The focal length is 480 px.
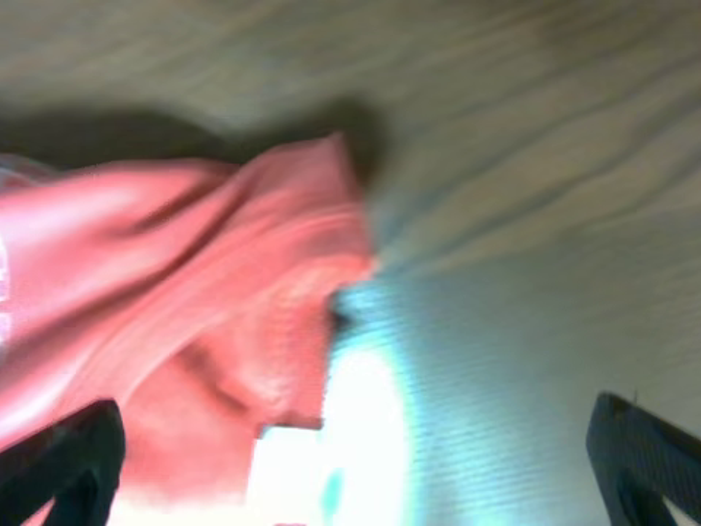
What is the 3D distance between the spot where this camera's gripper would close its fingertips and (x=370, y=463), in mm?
163

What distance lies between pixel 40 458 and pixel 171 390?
14.3 cm

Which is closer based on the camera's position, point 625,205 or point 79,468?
point 79,468

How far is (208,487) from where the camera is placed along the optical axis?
0.717 feet

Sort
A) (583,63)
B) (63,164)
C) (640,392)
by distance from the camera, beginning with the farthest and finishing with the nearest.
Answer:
(640,392) > (63,164) > (583,63)

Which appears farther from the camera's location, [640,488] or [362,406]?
[362,406]

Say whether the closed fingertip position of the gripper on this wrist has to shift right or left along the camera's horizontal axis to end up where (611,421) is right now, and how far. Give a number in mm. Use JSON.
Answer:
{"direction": "right", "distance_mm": 48}

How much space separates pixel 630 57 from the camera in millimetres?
176

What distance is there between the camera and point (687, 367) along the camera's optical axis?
21.7 cm

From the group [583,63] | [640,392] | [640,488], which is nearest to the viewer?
[640,488]

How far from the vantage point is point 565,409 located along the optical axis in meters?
0.227

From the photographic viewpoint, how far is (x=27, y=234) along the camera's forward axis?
19.4cm

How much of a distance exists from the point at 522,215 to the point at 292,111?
103mm

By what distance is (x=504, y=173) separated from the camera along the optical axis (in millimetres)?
192

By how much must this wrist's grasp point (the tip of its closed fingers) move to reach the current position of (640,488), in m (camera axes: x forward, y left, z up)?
(-0.017, -0.048, -0.003)

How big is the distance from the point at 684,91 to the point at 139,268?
0.226 m

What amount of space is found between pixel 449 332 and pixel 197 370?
0.113 meters

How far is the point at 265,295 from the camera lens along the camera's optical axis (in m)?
0.196

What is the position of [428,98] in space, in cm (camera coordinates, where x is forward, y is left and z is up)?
(18.4, -3.0, 6.4)

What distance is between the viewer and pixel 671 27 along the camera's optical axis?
17.2cm

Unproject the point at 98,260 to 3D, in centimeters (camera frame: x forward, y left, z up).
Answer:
(19.7, 10.5, 0.1)

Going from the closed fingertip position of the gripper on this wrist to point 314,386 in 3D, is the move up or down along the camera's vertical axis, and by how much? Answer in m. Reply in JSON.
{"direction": "down", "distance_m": 0.020}

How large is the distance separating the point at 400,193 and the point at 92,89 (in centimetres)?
13.0

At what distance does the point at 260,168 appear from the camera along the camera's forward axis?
0.186 m

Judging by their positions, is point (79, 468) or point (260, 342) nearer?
point (79, 468)

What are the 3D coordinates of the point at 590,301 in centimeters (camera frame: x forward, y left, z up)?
(20.8, -10.6, -1.7)

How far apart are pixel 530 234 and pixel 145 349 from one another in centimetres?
17.0
